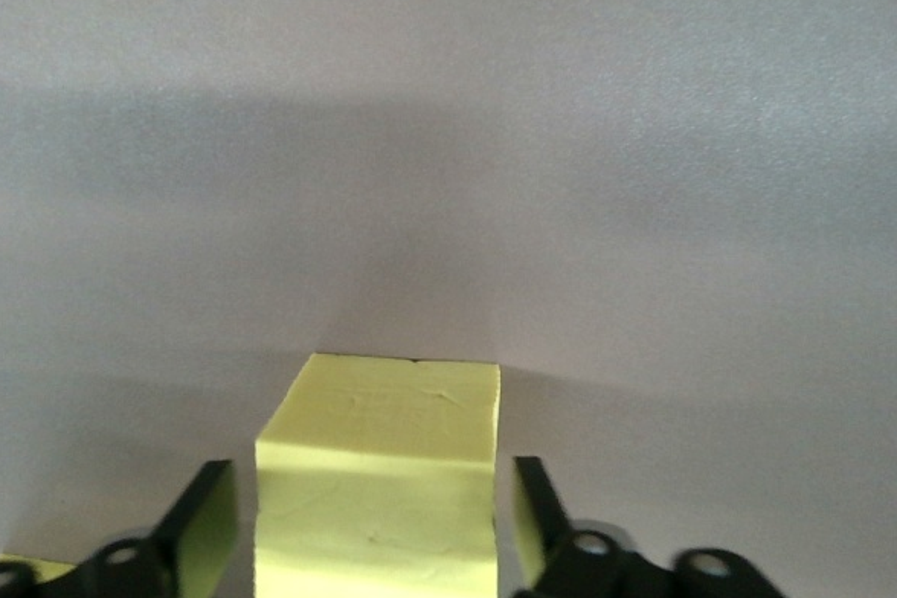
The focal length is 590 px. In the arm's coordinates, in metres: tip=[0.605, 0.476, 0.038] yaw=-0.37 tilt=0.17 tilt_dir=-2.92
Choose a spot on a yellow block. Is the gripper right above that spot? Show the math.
Yellow block: at (383, 490)
Spot straight below the gripper: (373, 478)
Error right in the picture ≈ 0.008 m
Error up in the picture ≈ 0.014 m, ignoring height (the point only appears below the landing spot because of the viewpoint)
Picture right, in the arm's axes = (cos(yaw), sin(yaw)) = (cos(-0.37), sin(-0.37)) = (0.932, -0.362)
Picture up, in the arm's axes = (-sin(yaw), cos(yaw)) = (0.362, 0.932)
Move = error right * picture right + error up * picture up = 0.008 * (0.932, -0.362) + 0.014 * (0.362, 0.932) = (0.013, 0.010) m
New position = tip + move = (0.605, 0.476) + (0.013, 0.010) = (0.618, 0.486) m
Distance to move = sqrt(0.013^2 + 0.010^2) = 0.016 m
Lined up (within 0.02 m)? 0.016 < 0.02, so yes
